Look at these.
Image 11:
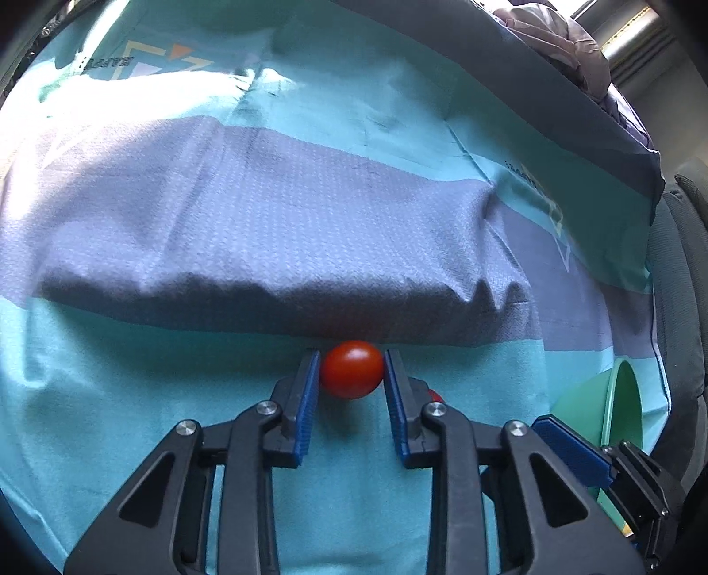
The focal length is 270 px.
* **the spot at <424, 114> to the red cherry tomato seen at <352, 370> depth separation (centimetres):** 15.7
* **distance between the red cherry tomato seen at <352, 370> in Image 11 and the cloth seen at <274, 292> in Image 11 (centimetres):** 4.4
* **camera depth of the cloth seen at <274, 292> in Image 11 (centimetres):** 10.4
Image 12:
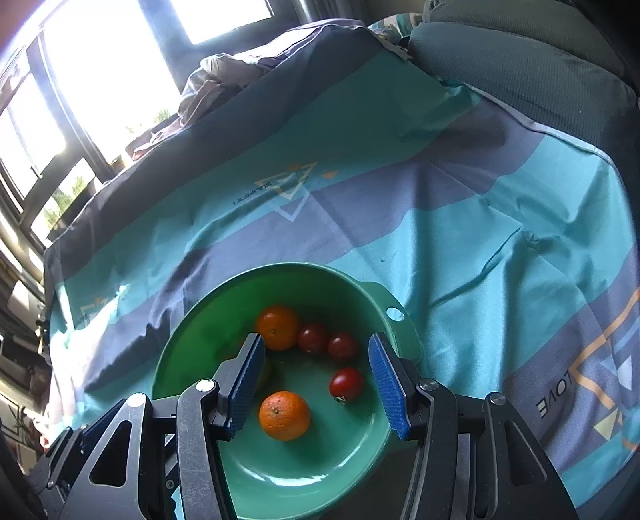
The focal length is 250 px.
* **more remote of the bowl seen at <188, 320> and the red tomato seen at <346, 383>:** bowl
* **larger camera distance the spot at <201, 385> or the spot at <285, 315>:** spot at <285, 315>
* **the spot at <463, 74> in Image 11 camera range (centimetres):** 28.0
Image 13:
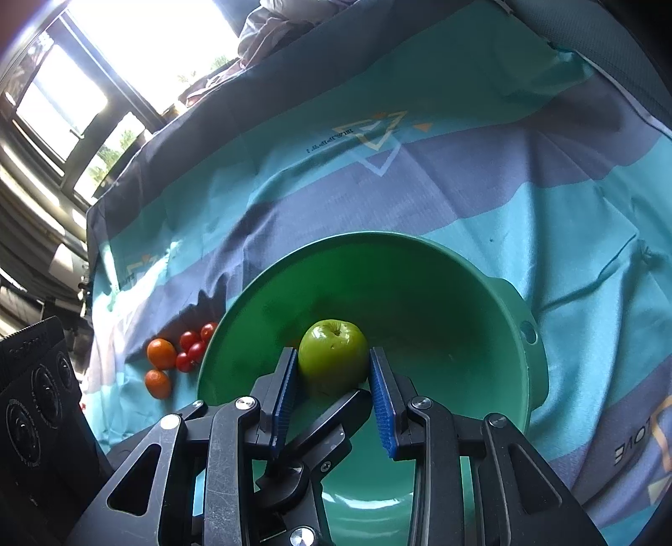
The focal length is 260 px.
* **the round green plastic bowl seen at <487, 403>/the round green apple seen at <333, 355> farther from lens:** round green plastic bowl
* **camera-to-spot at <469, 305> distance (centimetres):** 13.3
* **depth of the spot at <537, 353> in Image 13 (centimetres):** 8.9
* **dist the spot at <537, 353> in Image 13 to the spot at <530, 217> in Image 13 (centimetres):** 15.4
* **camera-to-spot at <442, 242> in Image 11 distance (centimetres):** 16.5
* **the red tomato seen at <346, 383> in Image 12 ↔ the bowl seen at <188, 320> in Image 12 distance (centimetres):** 15.3
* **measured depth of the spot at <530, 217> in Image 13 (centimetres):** 17.9
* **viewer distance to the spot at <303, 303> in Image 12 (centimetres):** 22.2
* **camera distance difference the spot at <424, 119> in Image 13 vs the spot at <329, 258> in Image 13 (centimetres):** 14.9
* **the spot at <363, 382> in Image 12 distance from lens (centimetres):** 18.4
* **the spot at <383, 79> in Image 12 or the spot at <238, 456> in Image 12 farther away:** spot at <383, 79> in Image 12
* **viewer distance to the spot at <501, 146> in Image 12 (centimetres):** 30.8
